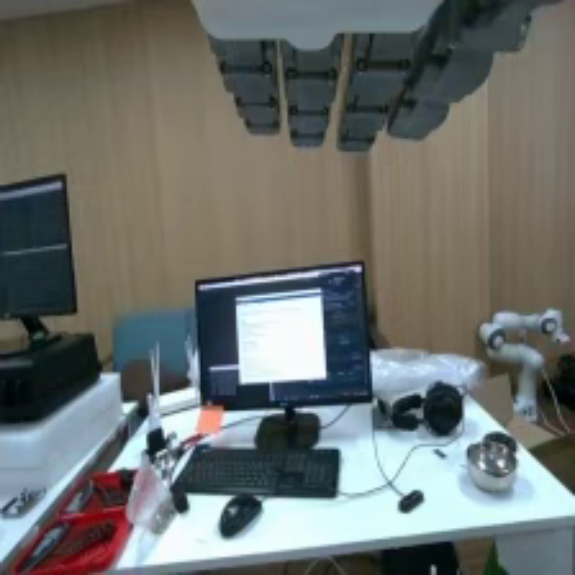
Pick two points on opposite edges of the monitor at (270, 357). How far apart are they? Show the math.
True span ≈ 53.3 cm
Opposite edges: (202, 362), (368, 351)
Span in pixels = sqrt((368 - 202)^2 + (362 - 351)^2) = 166 px
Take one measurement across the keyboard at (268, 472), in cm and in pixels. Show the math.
True span ≈ 43.9 cm
Opposite edges: (183, 470), (337, 474)
Span in pixels = sqrt((337 - 183)^2 + (474 - 470)^2) = 154 px
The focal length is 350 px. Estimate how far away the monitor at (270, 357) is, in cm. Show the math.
Distance = focal length * true span / span in pixels = 350 * 53.3 / 166 = 112.4 cm
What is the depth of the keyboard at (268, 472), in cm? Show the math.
Distance = focal length * true span / span in pixels = 350 * 43.9 / 154 = 99.8 cm
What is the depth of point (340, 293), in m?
1.088
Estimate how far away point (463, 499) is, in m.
0.810
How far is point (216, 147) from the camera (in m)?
2.776
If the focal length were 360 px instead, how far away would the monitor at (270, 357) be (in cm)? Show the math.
Distance = focal length * true span / span in pixels = 360 * 53.3 / 166 = 115.6 cm
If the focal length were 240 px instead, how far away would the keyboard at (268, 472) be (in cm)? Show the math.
Distance = focal length * true span / span in pixels = 240 * 43.9 / 154 = 68.4 cm
